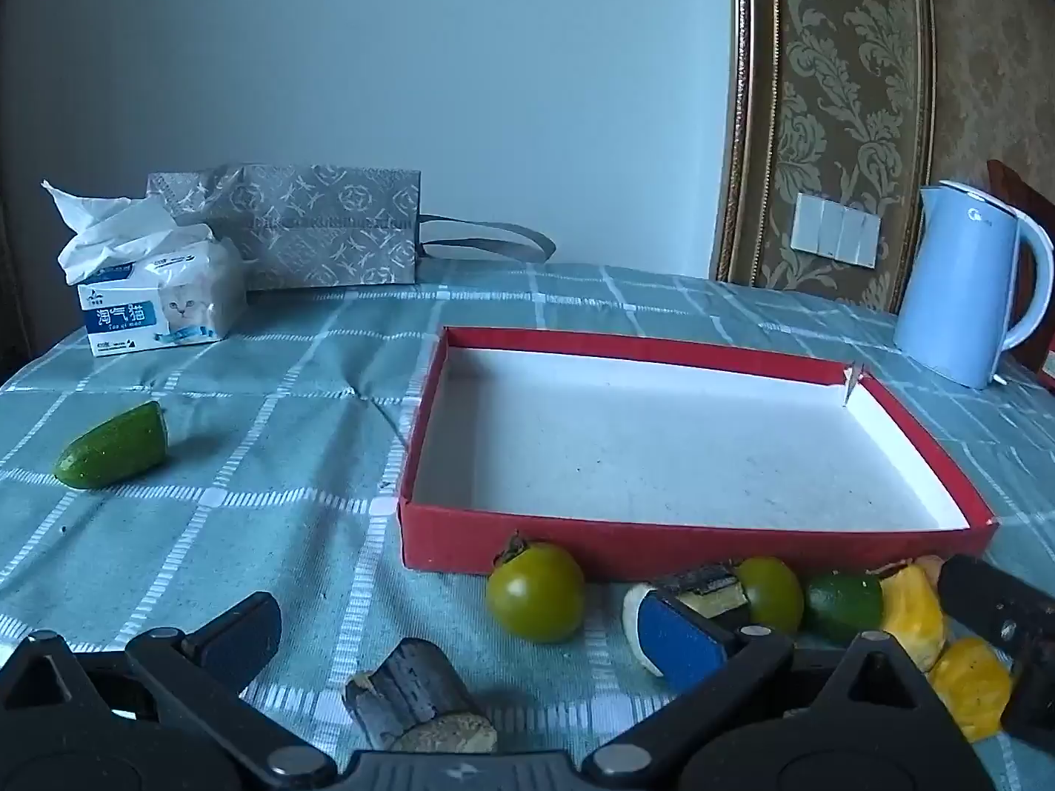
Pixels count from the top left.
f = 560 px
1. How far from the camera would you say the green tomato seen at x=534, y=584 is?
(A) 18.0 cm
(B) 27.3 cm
(A) 18.0 cm
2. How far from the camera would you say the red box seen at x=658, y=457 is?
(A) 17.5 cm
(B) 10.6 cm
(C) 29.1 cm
(C) 29.1 cm
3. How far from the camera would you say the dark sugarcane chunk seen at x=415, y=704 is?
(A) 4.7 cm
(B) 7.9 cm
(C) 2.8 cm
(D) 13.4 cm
(D) 13.4 cm
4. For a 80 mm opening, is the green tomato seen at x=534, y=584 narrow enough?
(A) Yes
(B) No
(A) Yes
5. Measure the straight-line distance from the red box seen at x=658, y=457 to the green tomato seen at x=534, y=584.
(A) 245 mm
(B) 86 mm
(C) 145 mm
(C) 145 mm
